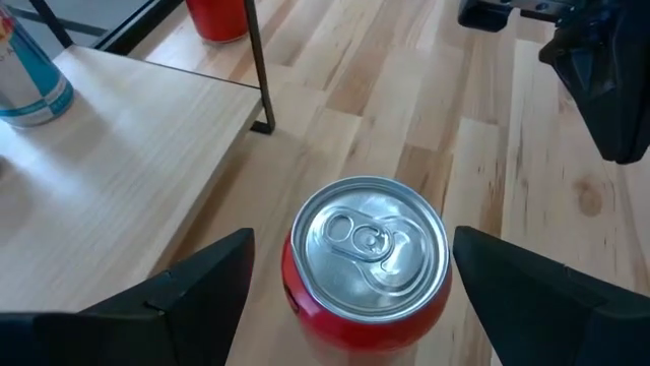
Q1. In the picture, would the blue energy-drink can located at (37, 93) be moved right or left to get to the red can located at (367, 273)?
A1. Right

Q2. Down or up in the picture: which way must the red can located at (367, 273) go to end up at the blue energy-drink can located at (37, 93)?
A2. Up

Q3. Destination is the red can located at (367, 273). Moving the blue energy-drink can located at (37, 93) there: closer to the camera or farther from the camera?
A3. Closer

